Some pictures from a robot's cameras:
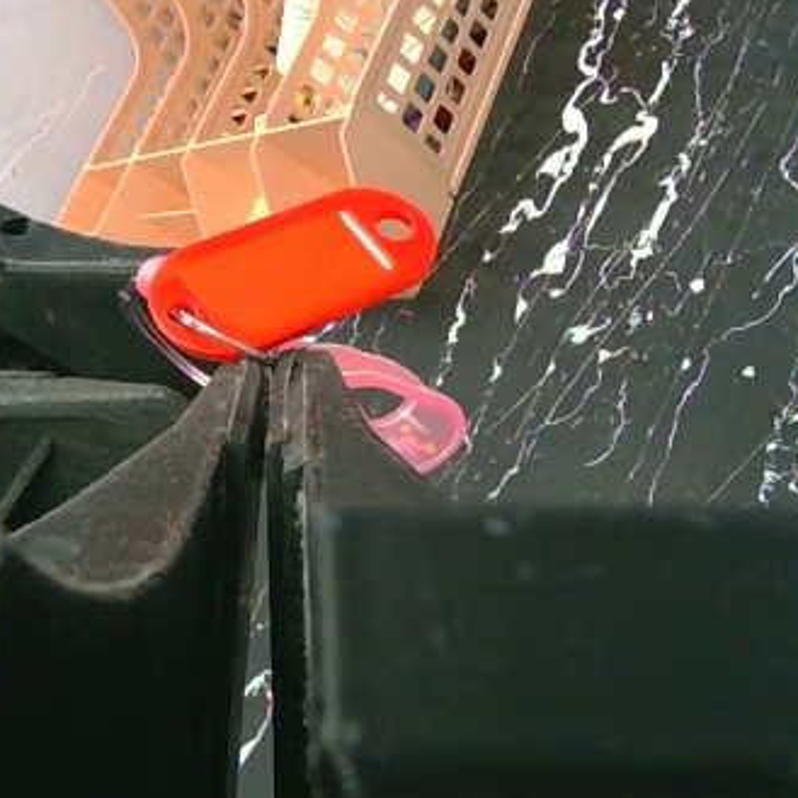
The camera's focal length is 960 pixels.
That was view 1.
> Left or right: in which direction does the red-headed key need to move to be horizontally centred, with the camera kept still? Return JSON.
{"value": "right"}
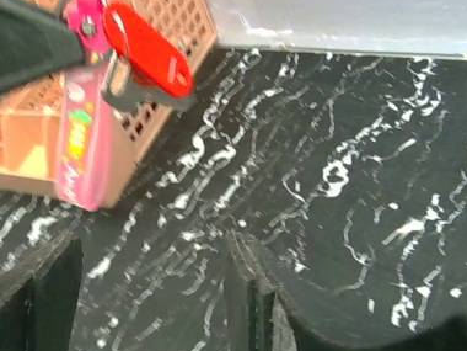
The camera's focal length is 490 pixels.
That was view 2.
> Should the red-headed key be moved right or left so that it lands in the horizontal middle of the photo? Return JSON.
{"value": "right"}
